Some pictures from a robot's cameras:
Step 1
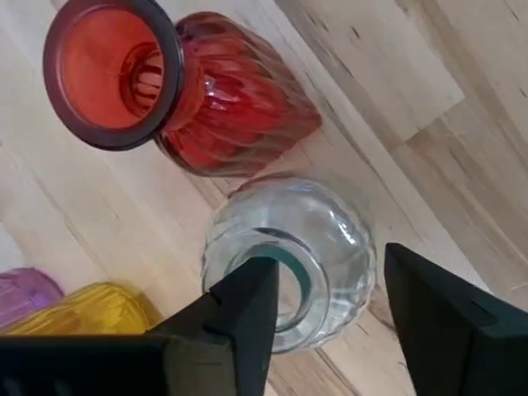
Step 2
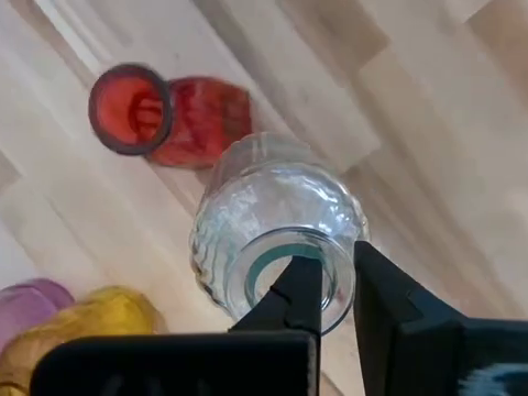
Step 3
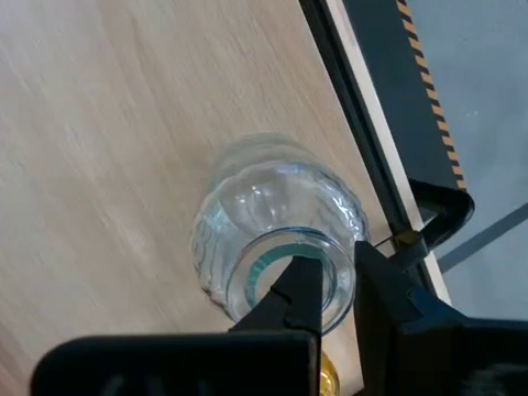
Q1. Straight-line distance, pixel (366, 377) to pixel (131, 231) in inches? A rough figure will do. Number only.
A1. 5

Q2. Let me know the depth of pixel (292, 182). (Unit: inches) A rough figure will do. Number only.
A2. 5

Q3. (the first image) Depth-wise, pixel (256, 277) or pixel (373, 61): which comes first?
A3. pixel (256, 277)

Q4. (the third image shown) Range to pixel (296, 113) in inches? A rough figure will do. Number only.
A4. 7

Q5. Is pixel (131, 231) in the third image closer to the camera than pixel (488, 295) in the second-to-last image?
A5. yes

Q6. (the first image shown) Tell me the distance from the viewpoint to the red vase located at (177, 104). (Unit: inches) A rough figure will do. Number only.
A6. 3

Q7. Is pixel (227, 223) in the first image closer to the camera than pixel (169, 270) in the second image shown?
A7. yes

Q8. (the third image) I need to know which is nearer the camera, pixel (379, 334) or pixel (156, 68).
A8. pixel (379, 334)

